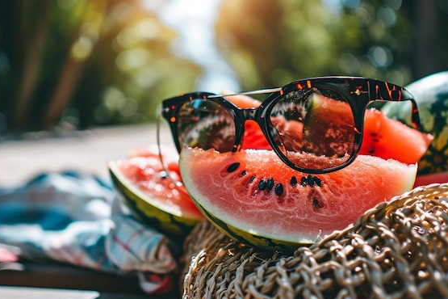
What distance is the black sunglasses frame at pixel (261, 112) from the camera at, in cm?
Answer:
roughly 44.6 cm
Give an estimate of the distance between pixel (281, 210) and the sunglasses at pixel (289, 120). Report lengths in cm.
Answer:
roughly 6.3 cm
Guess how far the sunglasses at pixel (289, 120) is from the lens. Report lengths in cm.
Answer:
roughly 44.2 cm
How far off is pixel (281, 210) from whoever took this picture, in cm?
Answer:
roughly 41.7 cm
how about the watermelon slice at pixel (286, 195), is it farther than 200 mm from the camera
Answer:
yep
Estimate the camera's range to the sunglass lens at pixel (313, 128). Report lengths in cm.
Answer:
roughly 43.8 cm
